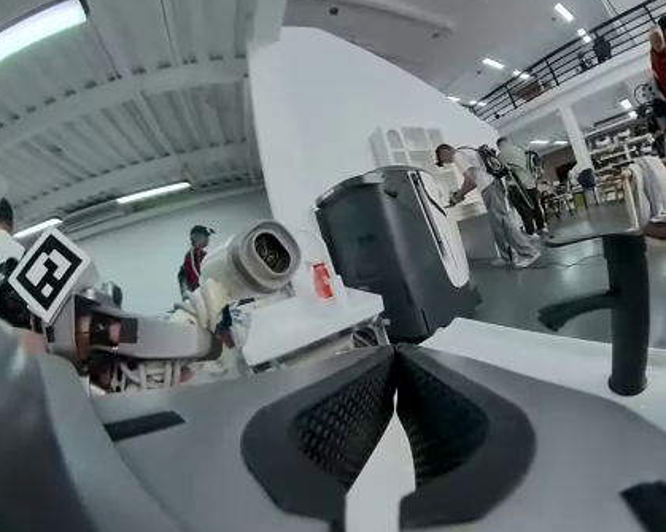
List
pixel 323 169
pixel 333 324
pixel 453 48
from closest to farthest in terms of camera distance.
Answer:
1. pixel 333 324
2. pixel 323 169
3. pixel 453 48

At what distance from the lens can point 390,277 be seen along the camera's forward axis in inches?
46.53

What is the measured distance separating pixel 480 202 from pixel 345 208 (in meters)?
1.980

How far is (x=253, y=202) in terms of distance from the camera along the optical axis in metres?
4.189

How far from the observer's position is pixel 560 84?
2.598m

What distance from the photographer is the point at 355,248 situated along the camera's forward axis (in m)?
1.297

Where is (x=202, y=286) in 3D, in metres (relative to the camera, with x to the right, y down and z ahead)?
(-0.136, 0.024, 0.251)

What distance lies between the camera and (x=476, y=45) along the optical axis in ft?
12.938

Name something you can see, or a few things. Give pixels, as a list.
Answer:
- faucet [627, 305]

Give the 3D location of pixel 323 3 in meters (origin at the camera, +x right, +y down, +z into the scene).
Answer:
(-0.605, -5.183, 3.245)

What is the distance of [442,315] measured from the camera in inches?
47.87

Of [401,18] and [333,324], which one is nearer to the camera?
[333,324]

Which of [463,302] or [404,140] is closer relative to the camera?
[463,302]

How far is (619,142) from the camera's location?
205.8 cm

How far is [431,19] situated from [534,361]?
722.8 centimetres

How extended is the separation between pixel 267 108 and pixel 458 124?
122.19 inches

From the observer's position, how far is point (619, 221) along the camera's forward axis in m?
1.521

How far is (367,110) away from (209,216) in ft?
10.033
